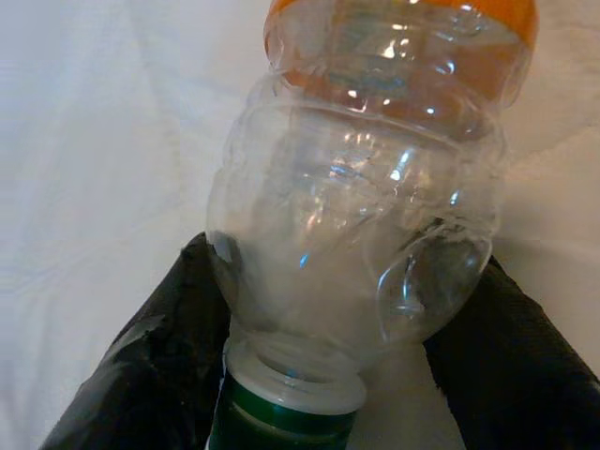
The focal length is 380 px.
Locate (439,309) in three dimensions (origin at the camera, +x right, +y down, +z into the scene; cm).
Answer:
(2.5, 1.6, 6.7)

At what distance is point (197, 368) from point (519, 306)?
0.187ft

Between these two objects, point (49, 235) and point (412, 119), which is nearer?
point (412, 119)

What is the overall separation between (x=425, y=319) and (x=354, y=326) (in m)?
0.01

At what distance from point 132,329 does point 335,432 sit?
42 millimetres

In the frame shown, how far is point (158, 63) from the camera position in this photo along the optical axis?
0.427 feet

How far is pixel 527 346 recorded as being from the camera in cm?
6.1

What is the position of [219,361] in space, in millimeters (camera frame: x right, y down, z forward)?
(-15, 27, 72)

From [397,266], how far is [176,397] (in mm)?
44

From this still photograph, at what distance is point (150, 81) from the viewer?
0.13 m

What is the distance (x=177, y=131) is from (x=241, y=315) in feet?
0.25

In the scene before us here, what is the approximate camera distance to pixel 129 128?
13.4 centimetres

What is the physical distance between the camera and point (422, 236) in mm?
69

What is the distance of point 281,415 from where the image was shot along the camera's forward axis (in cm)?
6.8

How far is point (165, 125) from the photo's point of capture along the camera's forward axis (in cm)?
12.9

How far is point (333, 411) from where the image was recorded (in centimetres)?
7.0

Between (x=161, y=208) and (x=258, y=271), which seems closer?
(x=258, y=271)

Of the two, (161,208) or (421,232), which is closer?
(421,232)

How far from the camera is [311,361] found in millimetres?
71

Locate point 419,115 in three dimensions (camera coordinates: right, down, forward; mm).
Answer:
(22, -19, 69)
